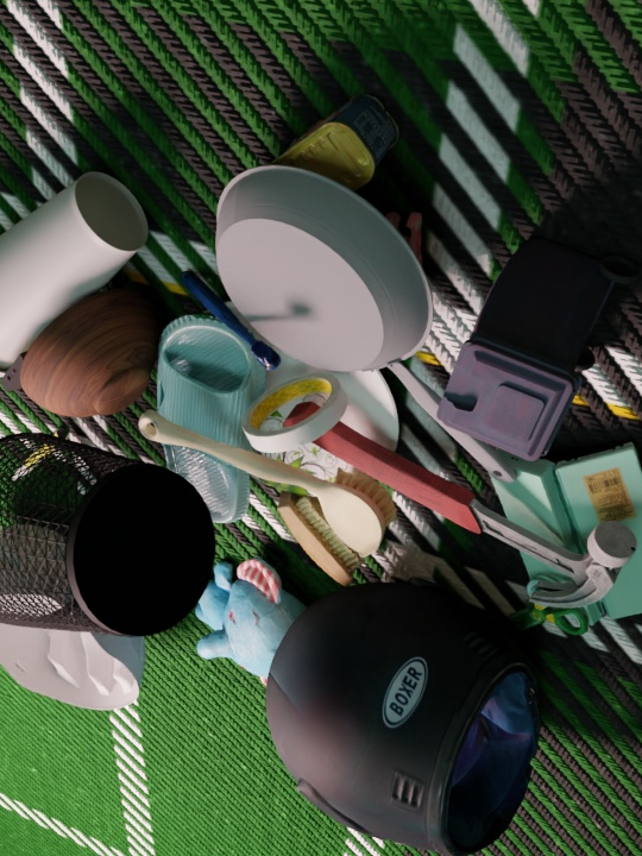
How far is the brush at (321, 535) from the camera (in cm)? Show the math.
Edges: (281, 494), (352, 579)
Physical size across the line of sight ≈ 11.5 cm
Size in the image = √((352 − 281)² + (579 − 494)²) = 111 px
Focal length ≈ 1090 px
Distance = focal length × physical size ÷ size in the image = 1090 × 11.5 ÷ 111 = 112.9 cm
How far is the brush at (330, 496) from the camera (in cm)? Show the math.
Edges: (147, 410), (382, 538)
Physical size across the line of sight ≈ 24.4 cm
Size in the image = √((382 − 147)² + (538 − 410)²) = 268 px
Distance = focal length × physical size ÷ size in the image = 1090 × 24.4 ÷ 268 = 99.2 cm
